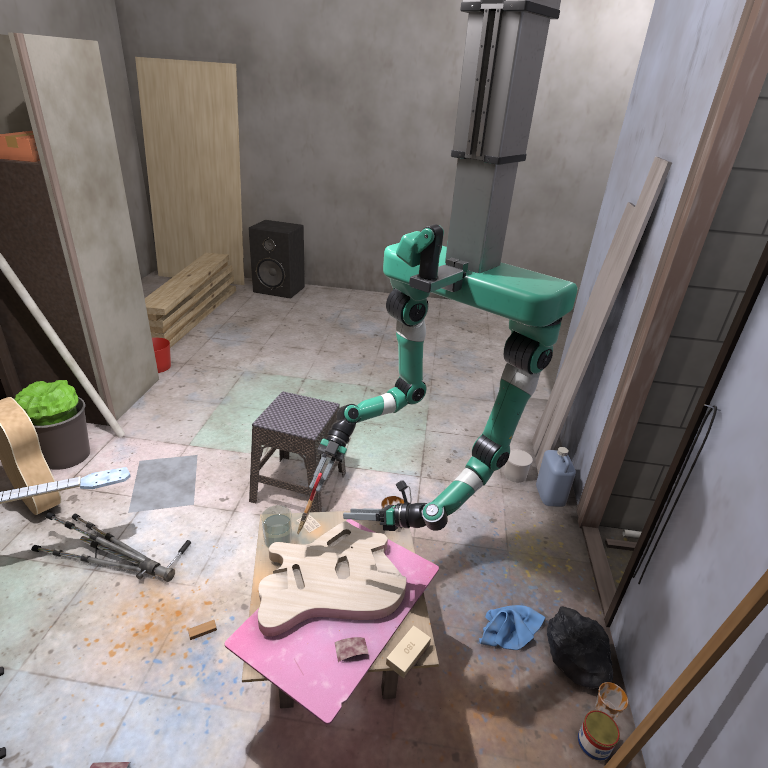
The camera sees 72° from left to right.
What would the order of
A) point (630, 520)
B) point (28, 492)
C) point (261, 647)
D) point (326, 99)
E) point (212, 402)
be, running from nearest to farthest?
1. point (261, 647)
2. point (28, 492)
3. point (630, 520)
4. point (212, 402)
5. point (326, 99)

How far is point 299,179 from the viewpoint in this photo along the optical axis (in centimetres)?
435.3

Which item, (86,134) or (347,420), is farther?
(86,134)

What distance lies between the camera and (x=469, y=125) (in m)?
1.172

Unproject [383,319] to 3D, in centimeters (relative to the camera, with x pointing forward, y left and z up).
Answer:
(423.1, 0.4, 51.8)

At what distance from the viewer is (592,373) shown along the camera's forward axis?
8.243 feet

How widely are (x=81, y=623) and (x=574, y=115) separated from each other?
4.238 meters

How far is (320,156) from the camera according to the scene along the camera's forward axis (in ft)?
13.914

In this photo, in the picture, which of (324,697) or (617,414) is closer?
(324,697)

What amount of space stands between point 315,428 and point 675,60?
77.42 inches

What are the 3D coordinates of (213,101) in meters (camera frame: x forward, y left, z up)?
(4.107, 1.329, 2.202)

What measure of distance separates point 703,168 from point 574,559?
1529mm

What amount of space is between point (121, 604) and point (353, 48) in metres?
3.844

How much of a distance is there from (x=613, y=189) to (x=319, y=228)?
2631 millimetres

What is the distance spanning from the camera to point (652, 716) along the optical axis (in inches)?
51.35

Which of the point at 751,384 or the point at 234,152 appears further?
the point at 234,152

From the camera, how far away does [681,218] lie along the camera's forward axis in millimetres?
1711

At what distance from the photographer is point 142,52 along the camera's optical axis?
13.247 feet

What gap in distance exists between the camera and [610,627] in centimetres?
193.1

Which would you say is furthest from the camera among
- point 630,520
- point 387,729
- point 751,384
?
point 630,520

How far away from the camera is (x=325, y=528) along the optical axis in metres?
1.800

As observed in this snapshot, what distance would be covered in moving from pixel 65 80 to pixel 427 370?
94.99 inches

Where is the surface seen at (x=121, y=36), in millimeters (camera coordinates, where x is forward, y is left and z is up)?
(4002, 1994, 2639)
